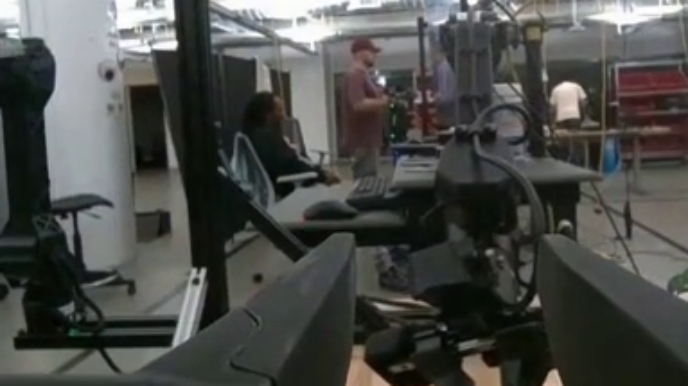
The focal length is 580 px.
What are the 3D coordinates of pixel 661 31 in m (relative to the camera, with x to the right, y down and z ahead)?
(2.558, -1.295, 4.411)

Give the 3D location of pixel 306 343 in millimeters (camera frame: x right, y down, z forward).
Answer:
(-4, 18, 71)

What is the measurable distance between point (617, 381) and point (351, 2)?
4996 millimetres

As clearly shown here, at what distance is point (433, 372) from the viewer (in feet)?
1.50

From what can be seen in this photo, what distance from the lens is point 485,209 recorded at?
452mm

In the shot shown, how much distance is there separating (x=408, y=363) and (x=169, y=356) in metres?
0.45

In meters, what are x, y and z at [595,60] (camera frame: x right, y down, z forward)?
(2.023, -1.065, 4.479)

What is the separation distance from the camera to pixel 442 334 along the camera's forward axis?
459 mm

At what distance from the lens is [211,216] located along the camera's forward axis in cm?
77.7

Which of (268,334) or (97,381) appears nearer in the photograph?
(97,381)

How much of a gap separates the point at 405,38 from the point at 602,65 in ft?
5.31

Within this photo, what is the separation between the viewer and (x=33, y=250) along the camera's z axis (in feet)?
2.64

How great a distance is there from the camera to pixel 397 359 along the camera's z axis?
0.49m

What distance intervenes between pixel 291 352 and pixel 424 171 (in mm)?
1316

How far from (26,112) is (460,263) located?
2.046ft

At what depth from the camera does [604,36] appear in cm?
444.0

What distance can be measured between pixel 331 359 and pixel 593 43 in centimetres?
497.0

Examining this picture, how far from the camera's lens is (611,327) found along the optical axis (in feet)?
0.25

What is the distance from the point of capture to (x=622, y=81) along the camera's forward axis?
4.45m

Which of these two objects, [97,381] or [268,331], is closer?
[97,381]
